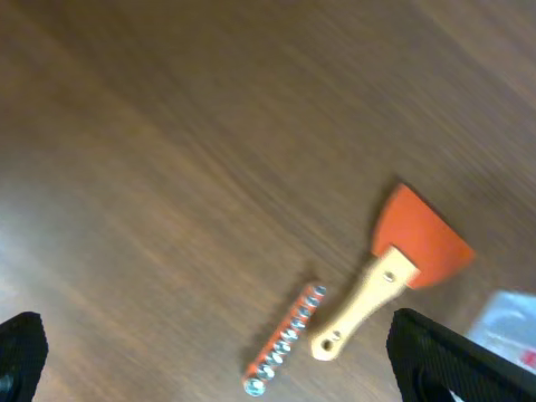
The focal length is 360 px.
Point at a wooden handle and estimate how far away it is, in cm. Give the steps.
Location: (391, 273)
Opposite edges: (312, 352), (405, 258)
Apparent span = √((405 − 312)² + (352 − 258)²) = 132 px
Actual span ≈ 12.7 cm
Depth = focal length × actual span ÷ apparent span = 360 × 12.7 ÷ 132 = 34.6 cm
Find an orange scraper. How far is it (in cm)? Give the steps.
Location: (421, 251)
Opposite edges: (311, 346), (439, 218)
Apparent span = √((439 − 311)² + (346 − 218)²) = 181 px
Actual span ≈ 17.6 cm
Depth = focal length × actual span ÷ apparent span = 360 × 17.6 ÷ 181 = 35.0 cm
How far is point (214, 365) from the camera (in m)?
0.35
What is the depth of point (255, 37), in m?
0.37
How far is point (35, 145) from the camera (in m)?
0.35
